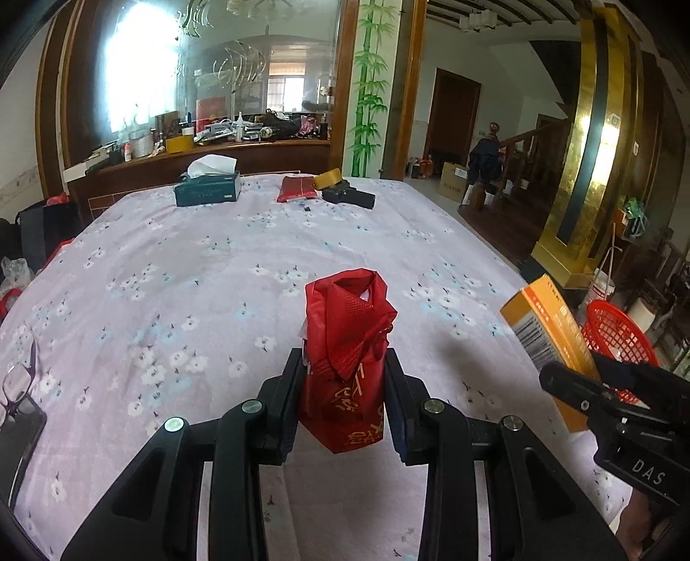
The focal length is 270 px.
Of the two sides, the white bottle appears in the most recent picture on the left.
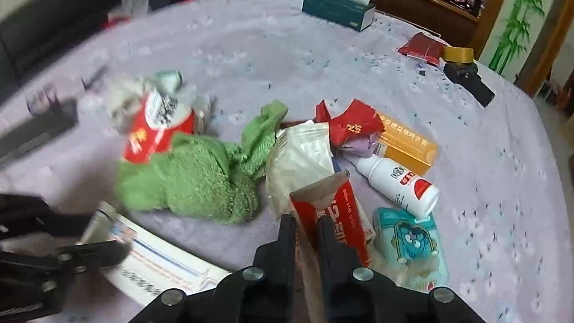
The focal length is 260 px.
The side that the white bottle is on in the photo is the right.
